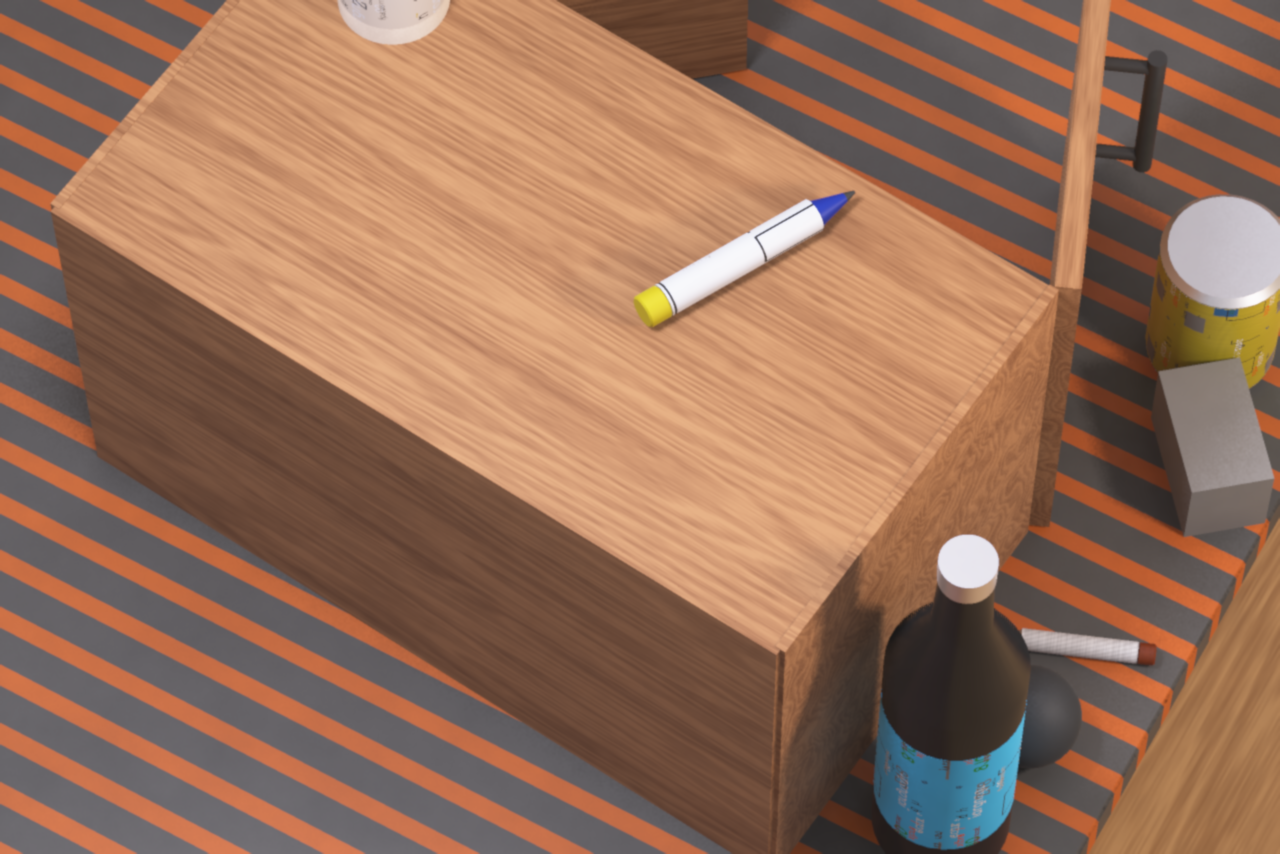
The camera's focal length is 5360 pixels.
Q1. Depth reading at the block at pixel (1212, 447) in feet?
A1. 9.8

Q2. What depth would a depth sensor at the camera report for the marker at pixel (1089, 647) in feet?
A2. 9.7

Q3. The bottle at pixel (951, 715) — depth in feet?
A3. 9.0

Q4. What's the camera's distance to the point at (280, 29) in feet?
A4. 9.4

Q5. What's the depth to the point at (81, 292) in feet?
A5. 9.4

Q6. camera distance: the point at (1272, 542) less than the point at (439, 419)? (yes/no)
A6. no

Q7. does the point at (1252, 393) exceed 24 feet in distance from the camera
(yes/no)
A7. no

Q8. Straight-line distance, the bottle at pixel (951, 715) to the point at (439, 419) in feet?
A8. 1.0

